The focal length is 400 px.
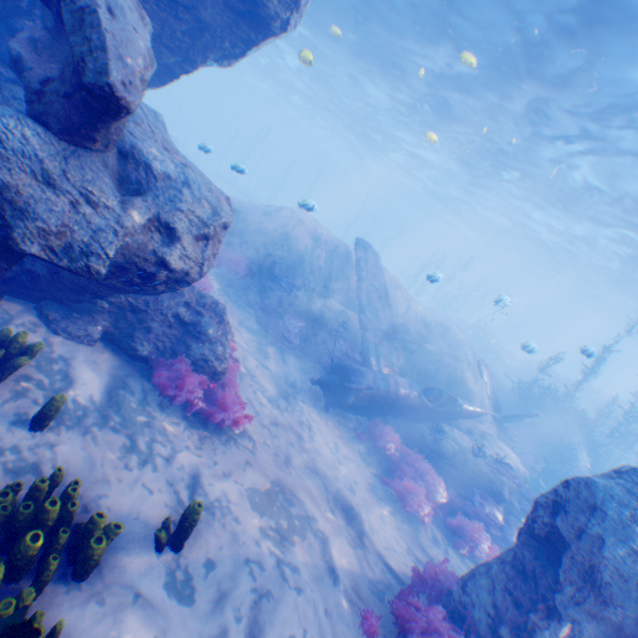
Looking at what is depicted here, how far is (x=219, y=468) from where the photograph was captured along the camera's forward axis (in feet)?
21.1

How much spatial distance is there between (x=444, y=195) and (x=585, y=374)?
28223 mm

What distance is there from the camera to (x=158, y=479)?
5.56 m

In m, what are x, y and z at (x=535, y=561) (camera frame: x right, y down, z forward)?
(3.16, 3.51, 6.15)

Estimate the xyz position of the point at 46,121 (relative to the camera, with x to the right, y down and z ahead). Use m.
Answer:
(-3.20, -2.33, 4.44)

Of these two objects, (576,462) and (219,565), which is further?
(576,462)

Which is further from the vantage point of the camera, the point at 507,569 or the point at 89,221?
the point at 507,569

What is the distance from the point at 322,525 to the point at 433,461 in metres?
7.34

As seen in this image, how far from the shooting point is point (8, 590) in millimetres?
3654

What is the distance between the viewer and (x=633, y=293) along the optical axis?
34531mm

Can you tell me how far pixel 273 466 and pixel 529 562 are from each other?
4.27 meters

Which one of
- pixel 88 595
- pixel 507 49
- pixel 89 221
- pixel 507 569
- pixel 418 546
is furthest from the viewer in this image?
pixel 507 49

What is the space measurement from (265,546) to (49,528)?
111 inches

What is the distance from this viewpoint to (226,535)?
5.46m

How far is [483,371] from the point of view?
18.2 metres

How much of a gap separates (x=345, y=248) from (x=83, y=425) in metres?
14.9

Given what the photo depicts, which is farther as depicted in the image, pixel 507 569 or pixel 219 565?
pixel 507 569

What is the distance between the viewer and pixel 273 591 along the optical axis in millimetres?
5187

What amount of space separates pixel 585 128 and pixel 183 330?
1791cm

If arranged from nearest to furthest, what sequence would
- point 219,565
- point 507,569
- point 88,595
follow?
point 88,595 → point 219,565 → point 507,569

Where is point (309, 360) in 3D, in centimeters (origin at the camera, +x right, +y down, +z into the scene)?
(-34, 142, 1418)

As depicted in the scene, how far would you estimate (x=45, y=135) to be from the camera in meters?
4.37

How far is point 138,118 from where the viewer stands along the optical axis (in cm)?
659
